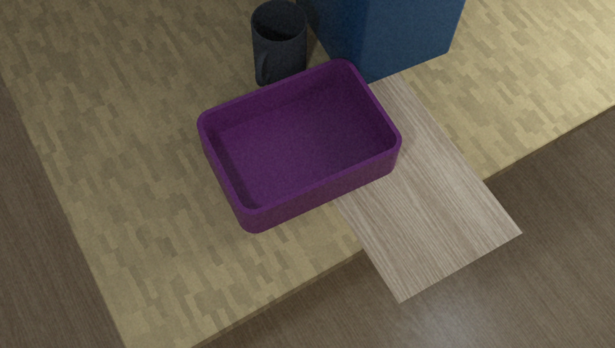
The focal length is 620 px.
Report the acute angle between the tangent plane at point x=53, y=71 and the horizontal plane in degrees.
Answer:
0
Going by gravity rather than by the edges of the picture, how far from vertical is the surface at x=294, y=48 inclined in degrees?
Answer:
0
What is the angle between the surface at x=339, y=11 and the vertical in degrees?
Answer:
0
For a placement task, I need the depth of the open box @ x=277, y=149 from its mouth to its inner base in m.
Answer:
0.061
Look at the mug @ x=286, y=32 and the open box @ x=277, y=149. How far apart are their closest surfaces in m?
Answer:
0.021
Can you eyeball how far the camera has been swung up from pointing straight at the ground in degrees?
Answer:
28
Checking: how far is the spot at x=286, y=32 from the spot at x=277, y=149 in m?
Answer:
0.211
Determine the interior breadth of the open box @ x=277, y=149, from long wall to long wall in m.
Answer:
0.175
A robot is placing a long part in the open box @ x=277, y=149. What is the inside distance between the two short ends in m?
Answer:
0.251
